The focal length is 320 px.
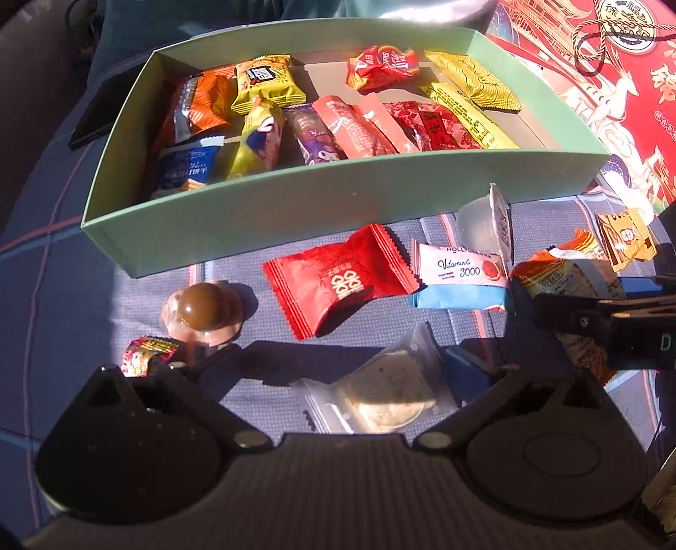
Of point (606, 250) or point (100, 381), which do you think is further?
point (606, 250)

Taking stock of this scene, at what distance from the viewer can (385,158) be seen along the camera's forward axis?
0.466 feet

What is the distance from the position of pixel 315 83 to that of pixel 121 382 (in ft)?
0.980

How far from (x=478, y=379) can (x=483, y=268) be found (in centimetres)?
8.7

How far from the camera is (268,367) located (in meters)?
0.153

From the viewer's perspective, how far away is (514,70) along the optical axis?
25.5 centimetres

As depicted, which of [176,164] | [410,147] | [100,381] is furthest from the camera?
[410,147]

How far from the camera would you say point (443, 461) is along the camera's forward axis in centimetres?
5.1

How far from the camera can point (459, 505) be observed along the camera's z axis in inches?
1.53

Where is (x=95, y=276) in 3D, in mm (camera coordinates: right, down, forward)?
(-167, 3, 166)

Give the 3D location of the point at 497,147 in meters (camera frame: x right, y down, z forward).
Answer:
(0.126, -0.100, 0.217)

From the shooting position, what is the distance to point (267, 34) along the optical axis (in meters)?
0.249

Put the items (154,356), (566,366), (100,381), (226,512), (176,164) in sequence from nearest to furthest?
(226,512) < (100,381) < (154,356) < (566,366) < (176,164)

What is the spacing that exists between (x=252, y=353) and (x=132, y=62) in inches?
19.18

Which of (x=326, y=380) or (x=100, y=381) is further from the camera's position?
(x=326, y=380)

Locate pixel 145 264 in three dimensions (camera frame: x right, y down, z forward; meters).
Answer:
(-0.115, -0.004, 0.159)

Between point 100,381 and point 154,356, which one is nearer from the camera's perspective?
point 100,381

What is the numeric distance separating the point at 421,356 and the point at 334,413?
0.174 feet

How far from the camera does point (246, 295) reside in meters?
0.170

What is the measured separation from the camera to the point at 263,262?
7.08 inches

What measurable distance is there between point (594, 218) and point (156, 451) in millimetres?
334

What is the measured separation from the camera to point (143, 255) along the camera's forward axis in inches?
5.95

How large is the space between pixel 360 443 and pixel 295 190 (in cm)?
11.7
